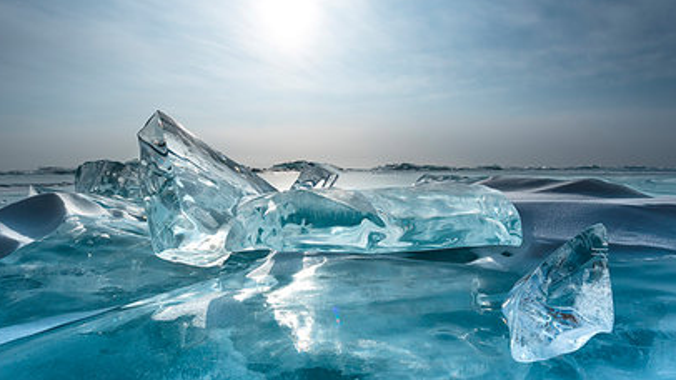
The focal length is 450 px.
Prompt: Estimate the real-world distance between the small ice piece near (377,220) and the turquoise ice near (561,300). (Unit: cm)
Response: about 50.3 cm

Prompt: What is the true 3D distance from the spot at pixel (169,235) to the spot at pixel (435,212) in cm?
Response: about 74.0 cm

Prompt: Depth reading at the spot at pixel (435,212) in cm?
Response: about 127.4 cm

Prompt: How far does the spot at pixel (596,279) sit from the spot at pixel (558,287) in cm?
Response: about 6.1 cm

